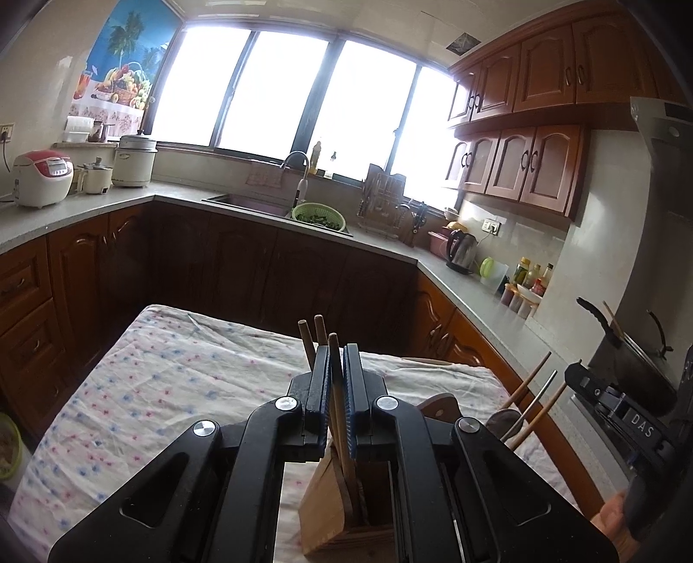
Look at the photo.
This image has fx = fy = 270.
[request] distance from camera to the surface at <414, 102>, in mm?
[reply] About 1663 mm
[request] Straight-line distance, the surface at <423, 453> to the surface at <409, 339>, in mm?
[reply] About 1208 mm
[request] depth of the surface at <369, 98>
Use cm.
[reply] About 164.8 cm
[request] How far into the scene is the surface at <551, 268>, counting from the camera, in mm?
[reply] About 960 mm
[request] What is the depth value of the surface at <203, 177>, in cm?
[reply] About 162.2 cm
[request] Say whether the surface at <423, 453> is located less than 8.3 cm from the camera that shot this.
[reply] Yes
